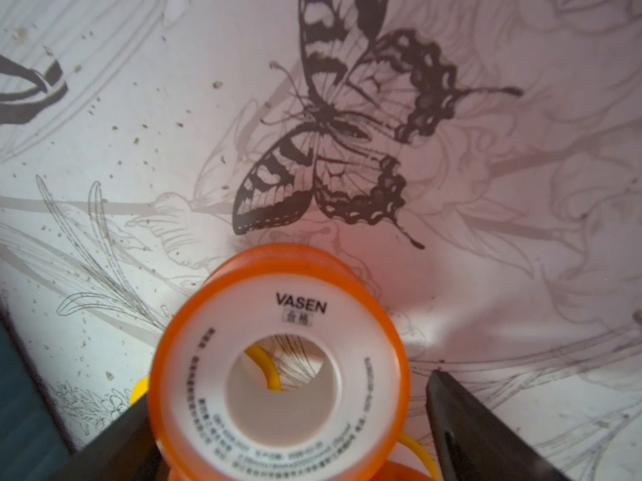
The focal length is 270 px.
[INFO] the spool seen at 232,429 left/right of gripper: Left.
